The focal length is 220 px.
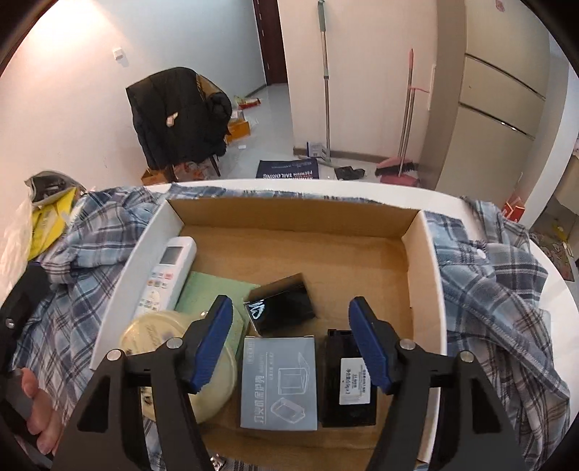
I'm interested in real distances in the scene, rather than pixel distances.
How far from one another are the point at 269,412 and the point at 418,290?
0.433ft

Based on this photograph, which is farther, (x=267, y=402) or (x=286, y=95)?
(x=286, y=95)

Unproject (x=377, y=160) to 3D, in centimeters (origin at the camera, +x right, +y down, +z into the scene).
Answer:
(64.0, -58.6, 144.1)

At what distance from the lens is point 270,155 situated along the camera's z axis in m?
1.69

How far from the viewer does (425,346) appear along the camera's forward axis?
0.372ft

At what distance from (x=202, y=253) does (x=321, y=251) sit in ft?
0.36

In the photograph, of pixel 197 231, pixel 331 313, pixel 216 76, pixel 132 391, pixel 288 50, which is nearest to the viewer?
pixel 132 391

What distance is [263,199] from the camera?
18.1 centimetres

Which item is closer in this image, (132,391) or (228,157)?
(132,391)

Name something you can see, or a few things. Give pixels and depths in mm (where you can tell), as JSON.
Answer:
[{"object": "white AUX remote", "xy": [168, 271], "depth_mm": 171}, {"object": "blue plaid shirt", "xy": [499, 290]}, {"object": "grey-blue carton", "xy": [279, 384], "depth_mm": 115}, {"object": "shallow cardboard box", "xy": [420, 253], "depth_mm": 148}, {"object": "black labelled box", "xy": [347, 387], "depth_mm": 111}, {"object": "black jacket", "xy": [180, 116], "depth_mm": 1018}]

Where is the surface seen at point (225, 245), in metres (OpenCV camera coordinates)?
(-0.059, 0.004, 0.203)

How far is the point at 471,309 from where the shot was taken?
12.0 centimetres

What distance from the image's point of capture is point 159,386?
0.161ft

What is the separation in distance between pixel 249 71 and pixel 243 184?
145.09 inches

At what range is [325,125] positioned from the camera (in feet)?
4.50

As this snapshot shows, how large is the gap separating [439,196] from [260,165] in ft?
4.86

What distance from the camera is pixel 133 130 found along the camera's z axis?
134.3cm

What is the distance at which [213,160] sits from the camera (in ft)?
4.91
